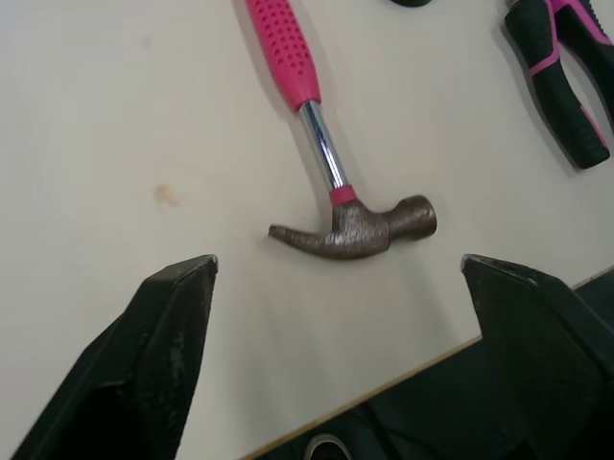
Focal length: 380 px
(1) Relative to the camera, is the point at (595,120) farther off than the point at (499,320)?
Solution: Yes
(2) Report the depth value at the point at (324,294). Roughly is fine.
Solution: Its depth is about 17 centimeters.
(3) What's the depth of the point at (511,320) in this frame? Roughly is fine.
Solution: Looks like 8 centimeters.
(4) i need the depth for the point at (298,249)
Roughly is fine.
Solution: Approximately 17 centimeters.
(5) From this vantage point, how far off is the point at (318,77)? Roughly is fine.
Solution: Estimated at 20 centimeters.
